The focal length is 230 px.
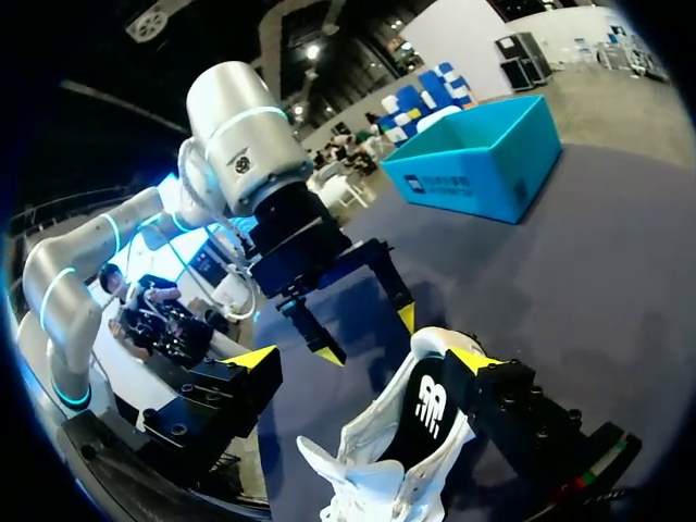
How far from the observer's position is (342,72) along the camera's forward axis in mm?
5063

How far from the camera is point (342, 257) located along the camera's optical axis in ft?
0.68

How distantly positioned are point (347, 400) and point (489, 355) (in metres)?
0.21

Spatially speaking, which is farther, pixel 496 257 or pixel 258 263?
pixel 496 257

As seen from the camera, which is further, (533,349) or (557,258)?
(557,258)

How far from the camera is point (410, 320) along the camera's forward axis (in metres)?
0.23

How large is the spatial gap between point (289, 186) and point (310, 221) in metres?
0.04

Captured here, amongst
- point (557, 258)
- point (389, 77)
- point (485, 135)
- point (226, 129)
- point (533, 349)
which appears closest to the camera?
point (226, 129)

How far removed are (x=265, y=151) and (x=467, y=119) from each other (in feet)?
2.02

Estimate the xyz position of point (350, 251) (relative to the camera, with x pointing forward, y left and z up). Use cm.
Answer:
(20.7, 1.1, 1.4)

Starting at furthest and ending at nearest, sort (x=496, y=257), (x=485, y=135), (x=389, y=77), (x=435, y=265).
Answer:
(x=389, y=77), (x=485, y=135), (x=435, y=265), (x=496, y=257)

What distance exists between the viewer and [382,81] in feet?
16.06

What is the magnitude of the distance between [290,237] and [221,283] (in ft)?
14.58

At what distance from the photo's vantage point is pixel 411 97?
3211 mm

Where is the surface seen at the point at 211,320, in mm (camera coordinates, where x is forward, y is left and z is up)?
(2987, 2400, -835)

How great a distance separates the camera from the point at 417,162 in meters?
0.43

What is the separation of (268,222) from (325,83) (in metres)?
7.84

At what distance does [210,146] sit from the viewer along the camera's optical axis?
16.1cm

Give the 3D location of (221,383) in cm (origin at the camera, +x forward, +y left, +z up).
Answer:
(6.1, 5.0, -4.0)

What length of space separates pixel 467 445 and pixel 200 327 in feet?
5.15

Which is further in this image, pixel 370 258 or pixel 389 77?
pixel 389 77

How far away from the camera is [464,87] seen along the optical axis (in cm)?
242.2

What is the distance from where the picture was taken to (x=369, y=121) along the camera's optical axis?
544.4 centimetres
